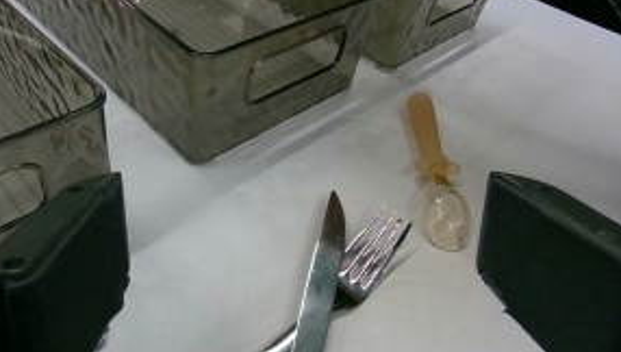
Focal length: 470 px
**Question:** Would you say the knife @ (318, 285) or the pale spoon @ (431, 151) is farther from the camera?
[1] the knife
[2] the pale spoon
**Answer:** [2]

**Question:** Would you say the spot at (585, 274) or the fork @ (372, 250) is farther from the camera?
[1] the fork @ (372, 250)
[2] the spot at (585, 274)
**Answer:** [1]

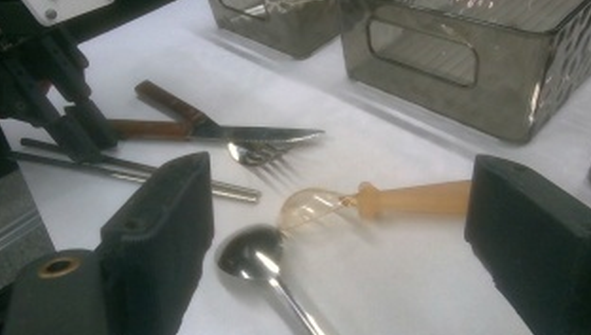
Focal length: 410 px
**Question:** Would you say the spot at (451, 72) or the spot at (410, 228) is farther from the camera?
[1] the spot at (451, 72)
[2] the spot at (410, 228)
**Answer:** [1]

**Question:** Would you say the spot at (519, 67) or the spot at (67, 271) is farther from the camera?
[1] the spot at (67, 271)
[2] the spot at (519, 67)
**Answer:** [2]

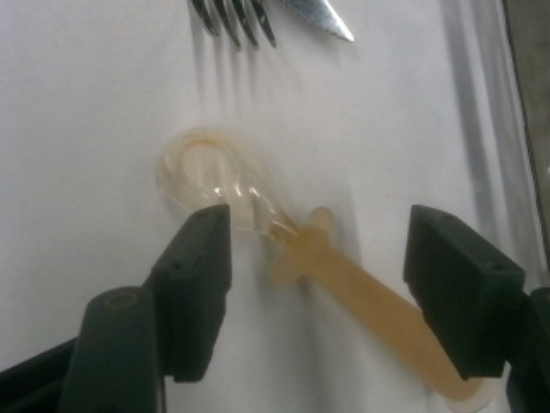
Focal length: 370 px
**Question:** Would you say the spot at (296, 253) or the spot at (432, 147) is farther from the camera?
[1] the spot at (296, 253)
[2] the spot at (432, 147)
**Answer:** [2]

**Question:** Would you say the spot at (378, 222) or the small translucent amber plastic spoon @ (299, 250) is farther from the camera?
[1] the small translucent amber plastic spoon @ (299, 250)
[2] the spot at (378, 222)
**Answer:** [2]

